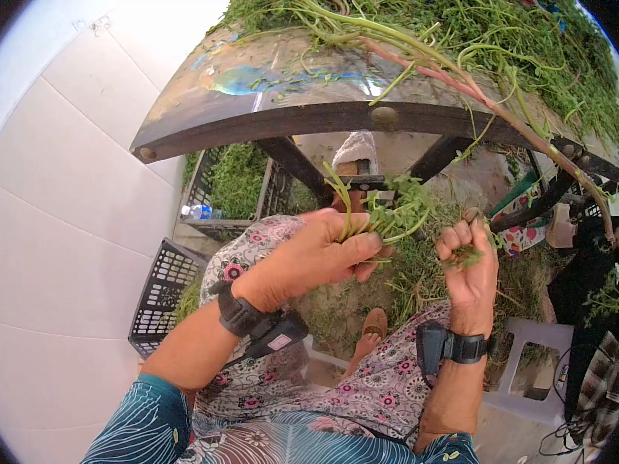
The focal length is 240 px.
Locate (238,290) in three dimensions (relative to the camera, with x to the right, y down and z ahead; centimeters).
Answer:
(-6.3, 5.2, 19.9)

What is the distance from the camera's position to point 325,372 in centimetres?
78.3

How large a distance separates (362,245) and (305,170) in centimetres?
30.0

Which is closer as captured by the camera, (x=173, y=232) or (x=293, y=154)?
(x=293, y=154)

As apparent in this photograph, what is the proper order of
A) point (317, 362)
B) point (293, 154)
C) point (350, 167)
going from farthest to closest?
1. point (317, 362)
2. point (350, 167)
3. point (293, 154)

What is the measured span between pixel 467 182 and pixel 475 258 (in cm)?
95.0

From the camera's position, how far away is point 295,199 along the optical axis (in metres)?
1.01

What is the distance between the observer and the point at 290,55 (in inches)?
10.41

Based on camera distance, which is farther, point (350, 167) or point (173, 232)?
point (173, 232)

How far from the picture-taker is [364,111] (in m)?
0.22

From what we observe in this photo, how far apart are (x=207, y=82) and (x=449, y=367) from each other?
52.2cm

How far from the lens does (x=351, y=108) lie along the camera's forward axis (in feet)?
0.72

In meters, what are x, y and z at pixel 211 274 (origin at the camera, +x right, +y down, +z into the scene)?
(-0.114, 0.049, 0.256)

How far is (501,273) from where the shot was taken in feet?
2.44

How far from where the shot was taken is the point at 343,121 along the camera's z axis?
0.24 m

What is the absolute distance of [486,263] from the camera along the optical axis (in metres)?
0.21

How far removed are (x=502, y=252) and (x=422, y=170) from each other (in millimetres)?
712

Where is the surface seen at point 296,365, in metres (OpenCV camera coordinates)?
(-0.020, 0.207, 0.326)

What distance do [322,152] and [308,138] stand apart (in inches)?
4.18

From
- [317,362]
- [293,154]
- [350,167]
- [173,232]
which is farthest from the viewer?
[173,232]

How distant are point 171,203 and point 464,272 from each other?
4.357 ft

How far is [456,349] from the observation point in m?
0.22
